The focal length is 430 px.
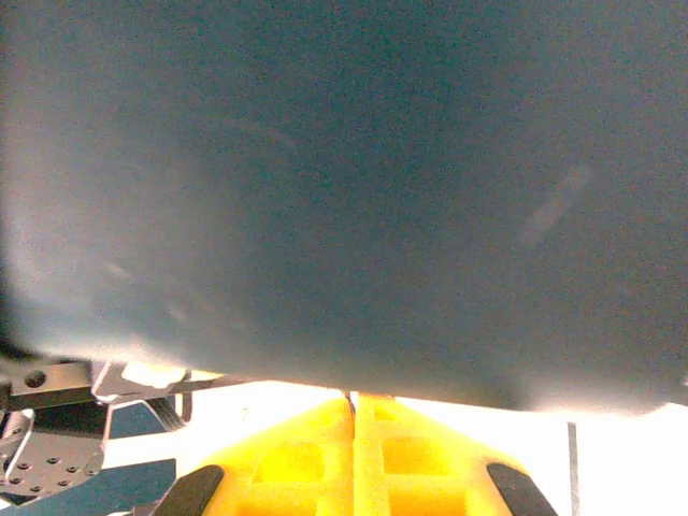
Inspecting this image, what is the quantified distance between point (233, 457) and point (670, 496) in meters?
0.088

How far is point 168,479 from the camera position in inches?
27.48

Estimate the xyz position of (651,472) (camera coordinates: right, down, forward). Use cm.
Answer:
(6.5, 4.5, 8.9)

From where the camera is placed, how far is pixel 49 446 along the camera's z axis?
224 millimetres

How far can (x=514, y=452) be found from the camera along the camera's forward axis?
12.7 centimetres

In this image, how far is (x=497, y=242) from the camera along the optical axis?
0.189 feet

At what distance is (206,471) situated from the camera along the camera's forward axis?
6.2cm

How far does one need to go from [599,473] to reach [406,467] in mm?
60

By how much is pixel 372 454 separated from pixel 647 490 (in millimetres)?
68

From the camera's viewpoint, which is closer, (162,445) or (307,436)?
(307,436)

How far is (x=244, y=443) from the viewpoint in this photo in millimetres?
70

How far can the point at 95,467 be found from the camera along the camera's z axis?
0.822 feet

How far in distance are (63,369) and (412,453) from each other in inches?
5.26

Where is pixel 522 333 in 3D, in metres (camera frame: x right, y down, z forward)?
(0.028, 0.011, 0.065)

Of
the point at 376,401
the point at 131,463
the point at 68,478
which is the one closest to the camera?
the point at 376,401

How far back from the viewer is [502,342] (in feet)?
0.215

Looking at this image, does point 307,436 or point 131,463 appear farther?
point 131,463
